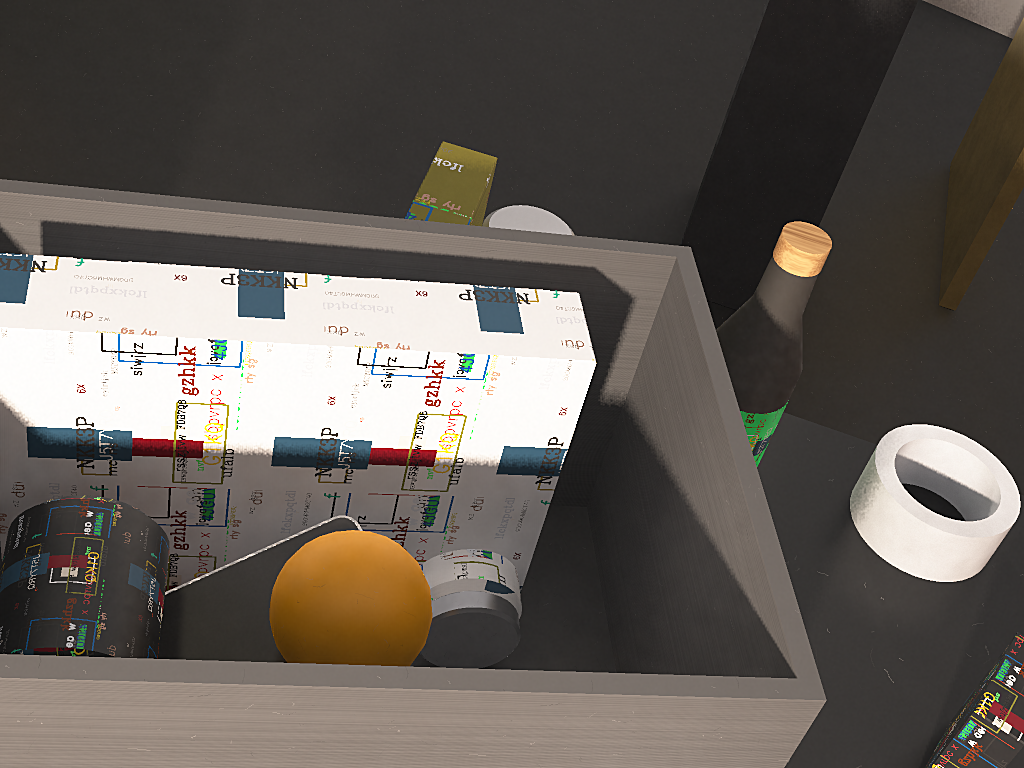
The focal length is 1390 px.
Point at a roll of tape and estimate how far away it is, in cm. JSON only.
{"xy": [949, 478], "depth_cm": 100.2}
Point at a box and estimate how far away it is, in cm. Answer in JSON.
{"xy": [287, 403], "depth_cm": 69.6}
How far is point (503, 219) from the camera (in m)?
0.94
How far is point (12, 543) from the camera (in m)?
0.65
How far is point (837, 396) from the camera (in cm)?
234.6
